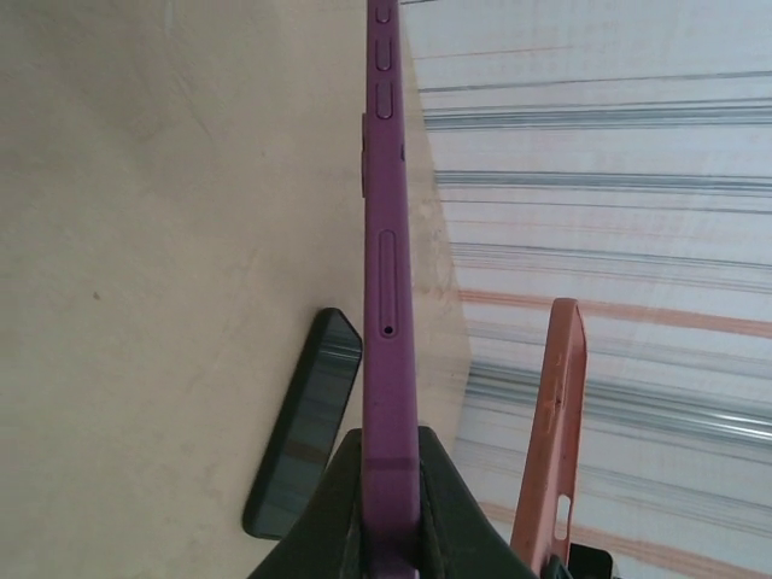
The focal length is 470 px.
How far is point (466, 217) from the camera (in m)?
0.62
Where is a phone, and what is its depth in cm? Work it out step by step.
Location: (298, 449)
Edge pixels: (266, 538), (347, 318)
Span in the image = sqrt((347 - 266)^2 + (538 - 318)^2) = 234 px
Physical span ≈ 15.0 cm
Depth = focal length * physical span / span in the image = 470 * 15.0 / 234 = 30.1 cm
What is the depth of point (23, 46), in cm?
13.7
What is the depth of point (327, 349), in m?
0.32
